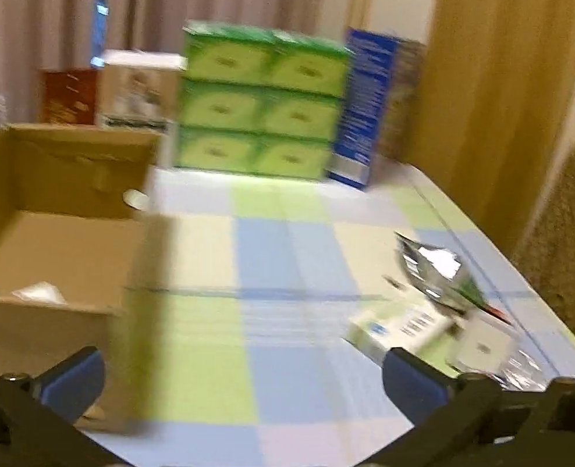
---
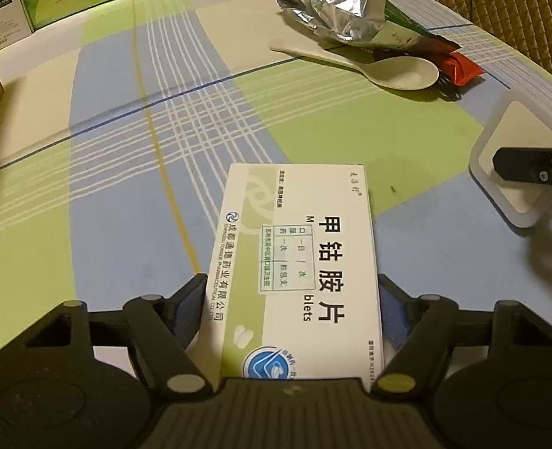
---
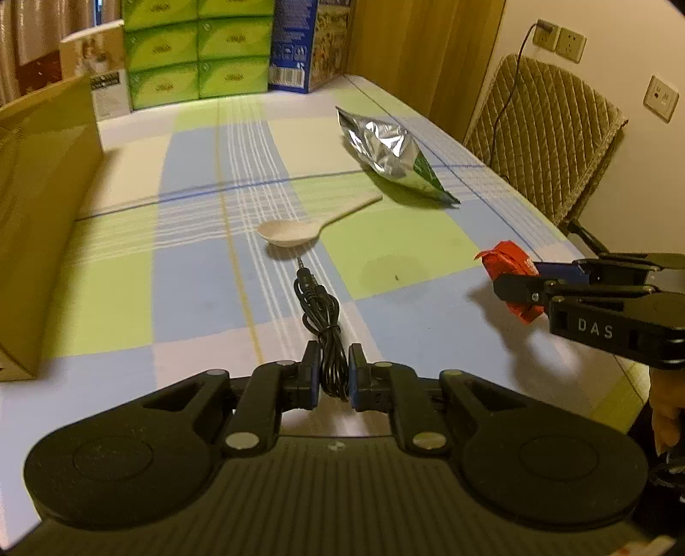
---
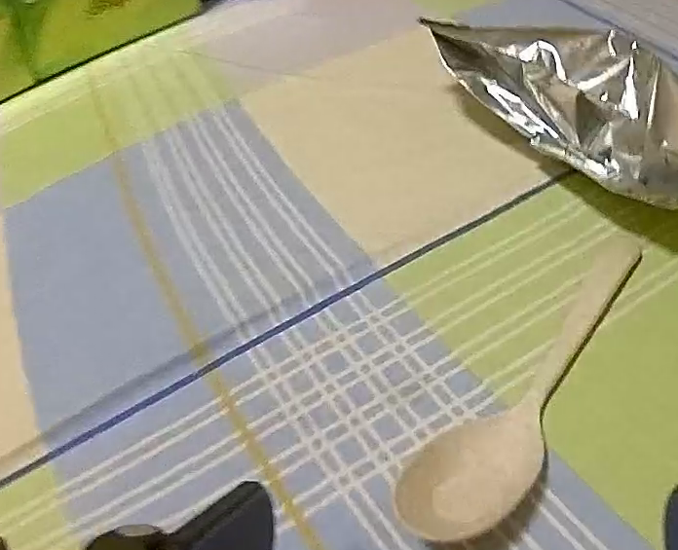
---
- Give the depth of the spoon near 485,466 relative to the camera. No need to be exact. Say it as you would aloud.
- Two hundred seven millimetres.
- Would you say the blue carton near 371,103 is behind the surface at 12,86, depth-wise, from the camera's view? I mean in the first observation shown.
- No.
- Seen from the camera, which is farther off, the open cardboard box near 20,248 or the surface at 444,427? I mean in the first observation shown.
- The open cardboard box near 20,248.
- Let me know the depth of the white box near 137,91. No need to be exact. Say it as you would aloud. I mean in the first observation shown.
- Six hundred twenty-eight millimetres.
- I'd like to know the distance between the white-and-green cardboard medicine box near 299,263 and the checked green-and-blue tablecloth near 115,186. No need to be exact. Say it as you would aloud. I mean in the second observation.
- One hundred thirty-nine millimetres.
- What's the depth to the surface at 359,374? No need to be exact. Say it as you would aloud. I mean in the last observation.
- Two hundred forty-six millimetres.
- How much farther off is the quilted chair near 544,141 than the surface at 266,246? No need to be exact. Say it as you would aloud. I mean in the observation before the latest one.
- Four hundred one millimetres.
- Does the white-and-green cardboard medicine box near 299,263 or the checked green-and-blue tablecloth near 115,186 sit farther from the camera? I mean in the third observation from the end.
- The checked green-and-blue tablecloth.
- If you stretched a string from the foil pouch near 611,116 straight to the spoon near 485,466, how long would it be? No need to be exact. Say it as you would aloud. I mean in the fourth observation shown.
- One hundred fifty-two millimetres.
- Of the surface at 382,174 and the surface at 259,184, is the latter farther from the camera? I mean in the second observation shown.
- No.
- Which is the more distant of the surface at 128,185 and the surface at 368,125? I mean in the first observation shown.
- The surface at 368,125.
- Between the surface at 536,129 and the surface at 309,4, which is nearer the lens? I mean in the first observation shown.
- The surface at 536,129.
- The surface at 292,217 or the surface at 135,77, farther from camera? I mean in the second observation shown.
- The surface at 135,77.
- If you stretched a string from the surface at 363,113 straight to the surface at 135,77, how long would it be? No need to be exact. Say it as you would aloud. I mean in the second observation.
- Two hundred four millimetres.
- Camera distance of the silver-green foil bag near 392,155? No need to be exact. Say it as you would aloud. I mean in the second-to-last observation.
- Three hundred twenty-seven millimetres.
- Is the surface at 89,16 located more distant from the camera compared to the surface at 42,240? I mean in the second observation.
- Yes.
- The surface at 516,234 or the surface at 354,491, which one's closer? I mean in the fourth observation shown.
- The surface at 354,491.
